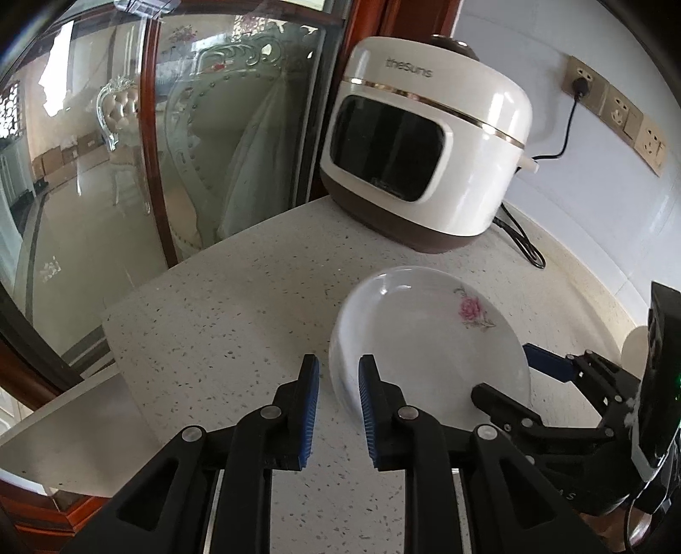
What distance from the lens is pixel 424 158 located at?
186 millimetres

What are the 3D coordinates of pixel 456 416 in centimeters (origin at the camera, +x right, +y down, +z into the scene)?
(7.7, 7.9, 14.1)

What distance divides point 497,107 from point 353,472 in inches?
11.33

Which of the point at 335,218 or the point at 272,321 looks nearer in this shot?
the point at 272,321

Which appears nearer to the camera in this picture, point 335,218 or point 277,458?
point 277,458

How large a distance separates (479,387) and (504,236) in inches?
13.84

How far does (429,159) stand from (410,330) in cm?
13.7

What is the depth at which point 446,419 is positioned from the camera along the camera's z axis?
140 millimetres

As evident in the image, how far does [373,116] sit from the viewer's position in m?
0.19

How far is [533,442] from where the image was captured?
0.302ft

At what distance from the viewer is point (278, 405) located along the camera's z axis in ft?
0.27

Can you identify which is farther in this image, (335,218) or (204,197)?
(204,197)

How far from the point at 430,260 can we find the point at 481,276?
0.07 m

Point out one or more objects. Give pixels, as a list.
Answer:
- wall socket (593, 87)

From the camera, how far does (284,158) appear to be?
50.7 centimetres

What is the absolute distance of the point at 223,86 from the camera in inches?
15.24

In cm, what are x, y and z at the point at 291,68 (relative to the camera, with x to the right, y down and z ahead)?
(-9.2, -46.5, 39.1)

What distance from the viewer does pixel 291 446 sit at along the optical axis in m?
0.07
